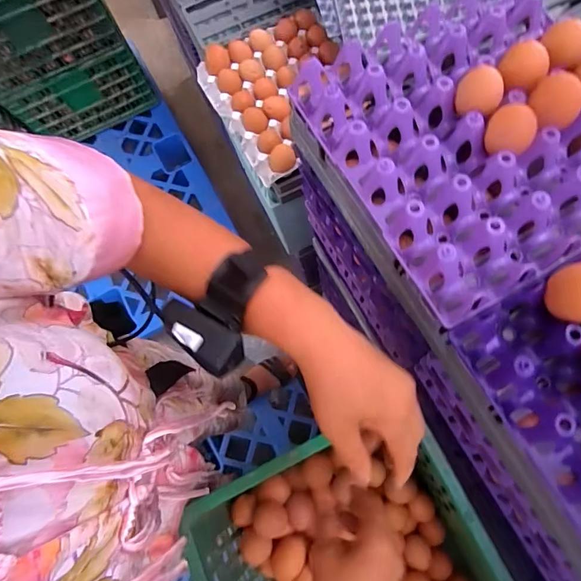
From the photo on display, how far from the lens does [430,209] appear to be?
375 mm

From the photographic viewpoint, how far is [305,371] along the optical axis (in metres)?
0.31

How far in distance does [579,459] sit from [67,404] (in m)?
0.35

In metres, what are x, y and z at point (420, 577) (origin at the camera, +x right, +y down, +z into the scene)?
(0.191, 0.415, 0.578)

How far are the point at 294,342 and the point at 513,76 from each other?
1.058 feet

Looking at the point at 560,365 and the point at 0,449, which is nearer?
the point at 0,449

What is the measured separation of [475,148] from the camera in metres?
0.38

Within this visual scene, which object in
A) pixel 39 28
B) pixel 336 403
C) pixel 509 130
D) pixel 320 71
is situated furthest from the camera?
pixel 39 28

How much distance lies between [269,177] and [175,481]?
1.758 ft

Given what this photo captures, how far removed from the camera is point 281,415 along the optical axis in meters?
1.28

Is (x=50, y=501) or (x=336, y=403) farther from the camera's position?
(x=336, y=403)

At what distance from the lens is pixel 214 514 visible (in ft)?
1.84

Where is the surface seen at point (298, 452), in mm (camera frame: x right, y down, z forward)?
(12, 193, 494)

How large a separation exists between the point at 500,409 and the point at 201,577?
379mm

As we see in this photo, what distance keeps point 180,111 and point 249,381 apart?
1390mm

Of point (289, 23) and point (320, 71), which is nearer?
point (320, 71)

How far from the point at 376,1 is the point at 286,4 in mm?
324

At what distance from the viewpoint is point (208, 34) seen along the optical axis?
0.94 meters

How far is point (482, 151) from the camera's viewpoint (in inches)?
14.76

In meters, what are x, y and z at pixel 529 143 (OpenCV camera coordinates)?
(0.218, -0.134, 0.354)

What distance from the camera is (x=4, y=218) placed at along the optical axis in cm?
21.5

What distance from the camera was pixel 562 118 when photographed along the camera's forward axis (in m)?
0.35

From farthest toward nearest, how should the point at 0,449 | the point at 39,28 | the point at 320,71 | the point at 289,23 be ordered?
the point at 39,28 > the point at 289,23 > the point at 320,71 > the point at 0,449
